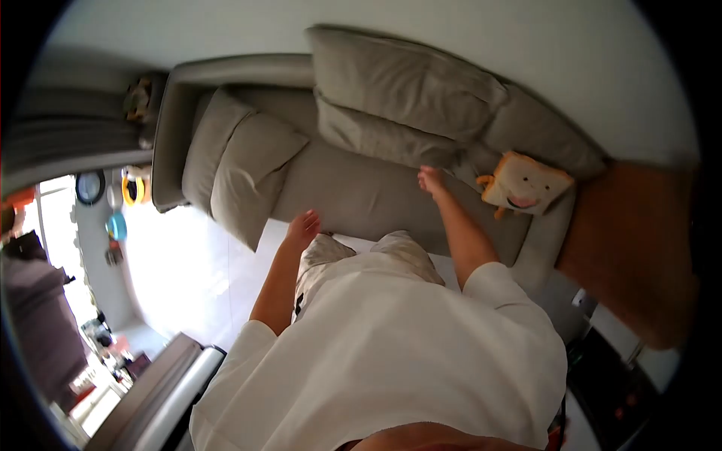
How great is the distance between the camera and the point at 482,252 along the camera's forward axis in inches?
16.72

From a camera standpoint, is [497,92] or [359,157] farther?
[359,157]

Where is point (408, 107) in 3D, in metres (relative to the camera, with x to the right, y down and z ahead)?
(0.167, -0.340, 0.625)

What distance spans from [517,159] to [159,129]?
1599mm

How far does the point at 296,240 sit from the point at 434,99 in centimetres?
54.7

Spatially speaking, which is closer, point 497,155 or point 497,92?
point 497,92

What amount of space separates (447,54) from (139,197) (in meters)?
2.48

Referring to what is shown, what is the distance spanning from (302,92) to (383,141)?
1.314 ft

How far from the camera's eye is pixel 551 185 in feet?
2.20

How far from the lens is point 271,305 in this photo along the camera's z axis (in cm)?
47.9

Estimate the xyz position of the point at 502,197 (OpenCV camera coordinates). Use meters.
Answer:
(0.651, -0.100, 0.850)

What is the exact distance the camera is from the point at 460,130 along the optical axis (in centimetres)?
67.8

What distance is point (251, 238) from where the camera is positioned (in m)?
1.02

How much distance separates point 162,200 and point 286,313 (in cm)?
99.3

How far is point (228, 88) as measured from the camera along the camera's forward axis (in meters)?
0.84

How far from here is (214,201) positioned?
0.97m

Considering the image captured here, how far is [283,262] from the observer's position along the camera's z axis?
51.7 centimetres

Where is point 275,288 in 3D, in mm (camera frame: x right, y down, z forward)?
(-175, 153, 492)

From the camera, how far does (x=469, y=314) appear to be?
0.24 metres

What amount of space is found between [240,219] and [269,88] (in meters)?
0.60
